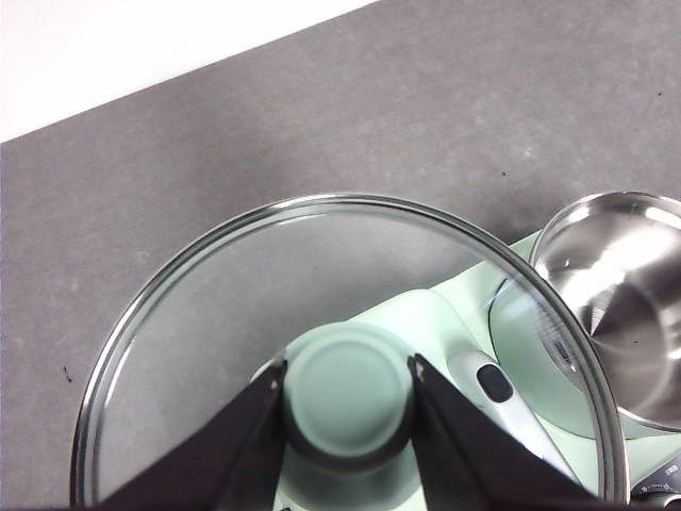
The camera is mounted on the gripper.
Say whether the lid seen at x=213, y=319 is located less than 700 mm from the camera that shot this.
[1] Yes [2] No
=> 1
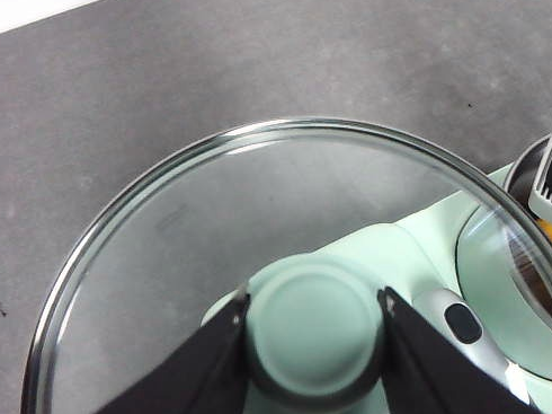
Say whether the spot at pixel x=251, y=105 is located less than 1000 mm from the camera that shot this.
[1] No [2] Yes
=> 2
